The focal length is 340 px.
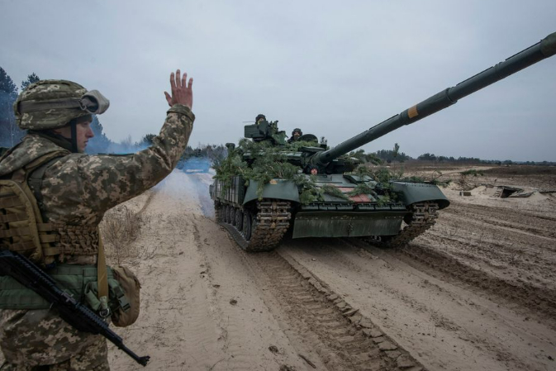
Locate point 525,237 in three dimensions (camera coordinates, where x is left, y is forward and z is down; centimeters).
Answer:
(-567, 788, 119)

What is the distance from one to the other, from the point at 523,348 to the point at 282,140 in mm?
6720

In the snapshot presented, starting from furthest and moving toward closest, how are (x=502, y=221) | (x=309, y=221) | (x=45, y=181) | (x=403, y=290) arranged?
(x=502, y=221) > (x=309, y=221) > (x=403, y=290) > (x=45, y=181)

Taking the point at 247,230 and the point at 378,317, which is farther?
the point at 247,230

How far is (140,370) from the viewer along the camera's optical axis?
2910 mm

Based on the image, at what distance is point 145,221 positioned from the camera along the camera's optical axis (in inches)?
353

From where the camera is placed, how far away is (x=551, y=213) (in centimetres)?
1101

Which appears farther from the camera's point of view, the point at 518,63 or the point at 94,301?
the point at 518,63

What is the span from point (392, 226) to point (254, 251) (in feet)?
8.76

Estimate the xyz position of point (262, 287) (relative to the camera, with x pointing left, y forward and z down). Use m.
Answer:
(0.23, 4.98, 1.49)

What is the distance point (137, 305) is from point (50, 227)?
70 centimetres

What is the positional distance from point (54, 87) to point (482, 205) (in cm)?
1474

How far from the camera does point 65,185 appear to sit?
5.08 ft

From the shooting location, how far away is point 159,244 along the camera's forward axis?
6.77 meters

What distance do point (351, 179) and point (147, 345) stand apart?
523 cm

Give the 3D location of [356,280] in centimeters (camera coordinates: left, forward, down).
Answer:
(-120, 523, 145)

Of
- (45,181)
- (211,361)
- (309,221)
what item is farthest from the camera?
(309,221)

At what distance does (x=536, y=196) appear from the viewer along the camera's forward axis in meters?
13.6

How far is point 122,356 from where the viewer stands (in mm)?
3100

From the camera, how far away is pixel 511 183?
18.4 metres

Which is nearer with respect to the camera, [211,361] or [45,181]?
[45,181]

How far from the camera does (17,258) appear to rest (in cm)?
147

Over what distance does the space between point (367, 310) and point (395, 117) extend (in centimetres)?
299
